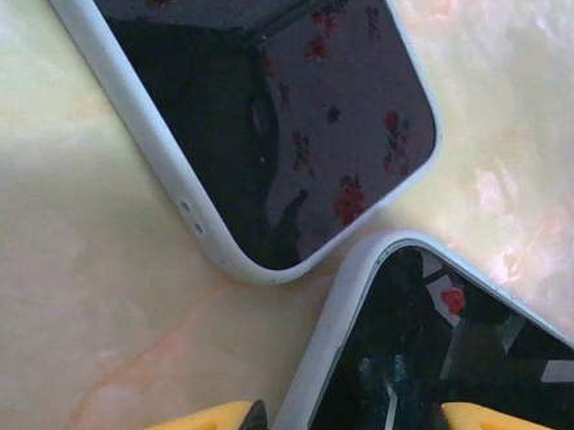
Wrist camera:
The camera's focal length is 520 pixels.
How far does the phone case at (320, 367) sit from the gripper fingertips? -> Around 0.008 m, I'd say.
